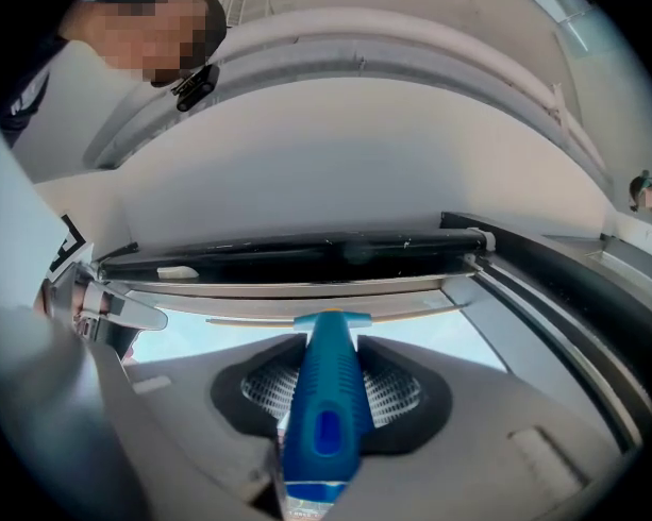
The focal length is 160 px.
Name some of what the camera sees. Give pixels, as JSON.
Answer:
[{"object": "blue squeegee", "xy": [323, 425]}]

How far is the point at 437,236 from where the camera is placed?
0.514 ft

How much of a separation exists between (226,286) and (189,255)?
2.79 inches

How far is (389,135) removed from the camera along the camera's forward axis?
0.717ft

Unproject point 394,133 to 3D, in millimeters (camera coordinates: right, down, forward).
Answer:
(113, -215, 216)

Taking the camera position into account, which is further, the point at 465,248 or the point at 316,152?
the point at 316,152

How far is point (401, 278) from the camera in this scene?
0.16 m

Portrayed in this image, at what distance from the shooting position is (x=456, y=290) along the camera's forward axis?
0.607 feet

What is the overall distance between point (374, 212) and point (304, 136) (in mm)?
177

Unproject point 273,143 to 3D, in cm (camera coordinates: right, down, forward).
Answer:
(-9.0, -20.1, 23.3)

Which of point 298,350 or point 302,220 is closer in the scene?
point 298,350

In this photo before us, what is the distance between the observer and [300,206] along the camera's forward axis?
27.5 centimetres

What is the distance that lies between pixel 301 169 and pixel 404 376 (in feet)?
0.96

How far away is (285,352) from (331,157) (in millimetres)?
275

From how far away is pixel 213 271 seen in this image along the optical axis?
168 mm

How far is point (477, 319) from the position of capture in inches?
6.22

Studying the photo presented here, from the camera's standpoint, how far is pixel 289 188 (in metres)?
0.26

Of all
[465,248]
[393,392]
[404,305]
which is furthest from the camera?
[404,305]
